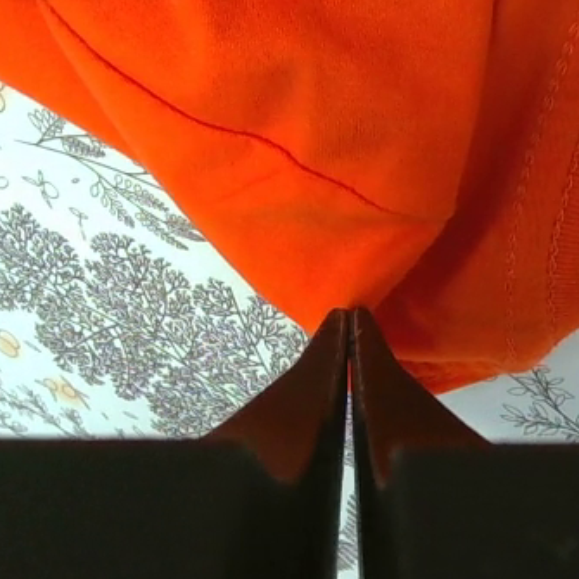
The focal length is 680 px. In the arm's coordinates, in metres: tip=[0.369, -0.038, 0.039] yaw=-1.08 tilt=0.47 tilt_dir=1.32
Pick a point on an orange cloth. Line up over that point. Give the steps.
Orange cloth: pixel (410, 50)
Going straight down, the gripper lands at: (388, 255)
Error right in the picture ≈ 0.010 m
Error up in the picture ≈ 0.059 m
Picture right, in the arm's axes = (cos(yaw), sin(yaw)) = (cos(-1.08), sin(-1.08)) = (0.471, -0.882)
Picture up, in the arm's axes = (-sin(yaw), cos(yaw)) = (0.882, 0.471)
Move = error right × picture right + error up × picture up = 0.010 × (0.471, -0.882) + 0.059 × (0.882, 0.471) = (0.057, 0.019) m
Target = tip + move = (0.369, -0.038) + (0.057, 0.019) = (0.426, -0.019) m
Distance to move = √(0.057² + 0.019²) = 0.060 m
Lined up already (within 0.02 m)? 0.060 ≥ 0.02, so no
